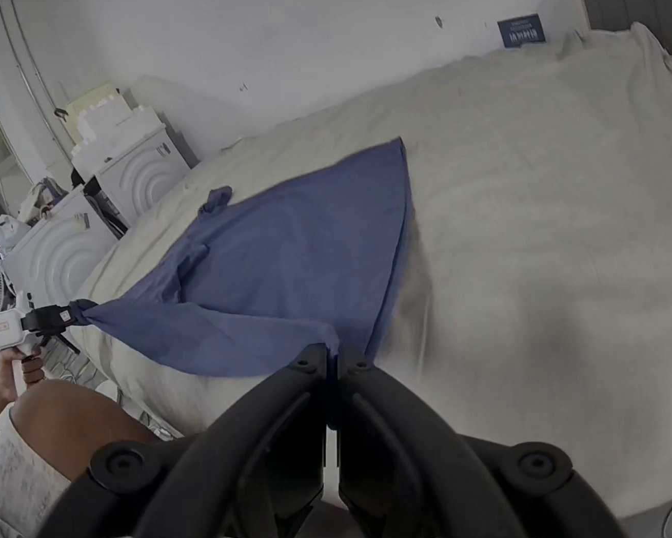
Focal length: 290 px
Prompt: So how far away from us is the spot at x=400, y=398 in this picture?
Response: 76 mm

Prompt: So how far away from us is the spot at x=369, y=42 in this picture?
Response: 904 mm

Prompt: So how far away from us is the spot at x=467, y=76 in this picture?
Response: 617 mm

